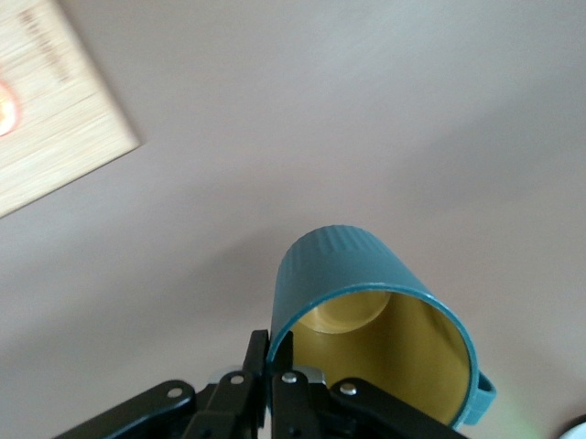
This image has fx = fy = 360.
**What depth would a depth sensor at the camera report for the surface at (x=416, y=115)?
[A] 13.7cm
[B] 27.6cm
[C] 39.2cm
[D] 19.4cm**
[C] 39.2cm

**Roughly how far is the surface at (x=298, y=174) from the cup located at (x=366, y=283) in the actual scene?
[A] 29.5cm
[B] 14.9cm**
[A] 29.5cm

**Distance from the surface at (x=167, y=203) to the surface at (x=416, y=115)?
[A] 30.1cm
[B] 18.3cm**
[A] 30.1cm

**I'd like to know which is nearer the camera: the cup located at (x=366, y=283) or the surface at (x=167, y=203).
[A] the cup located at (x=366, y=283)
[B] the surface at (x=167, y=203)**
[A] the cup located at (x=366, y=283)

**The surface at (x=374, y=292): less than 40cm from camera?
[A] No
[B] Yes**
[B] Yes

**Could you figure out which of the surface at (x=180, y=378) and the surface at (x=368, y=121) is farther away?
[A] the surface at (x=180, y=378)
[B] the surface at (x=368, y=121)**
[A] the surface at (x=180, y=378)

